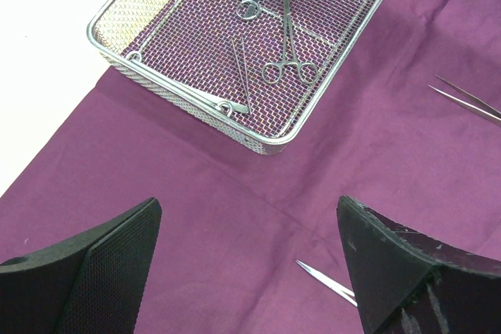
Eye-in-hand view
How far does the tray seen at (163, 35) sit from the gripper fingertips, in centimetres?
32.5 cm
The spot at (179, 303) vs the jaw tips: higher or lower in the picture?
lower
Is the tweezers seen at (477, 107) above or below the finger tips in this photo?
above
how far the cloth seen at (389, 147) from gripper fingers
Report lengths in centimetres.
25.9 cm
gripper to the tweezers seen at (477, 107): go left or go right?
right
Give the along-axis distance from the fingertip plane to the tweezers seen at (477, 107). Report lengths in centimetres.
20.2 cm
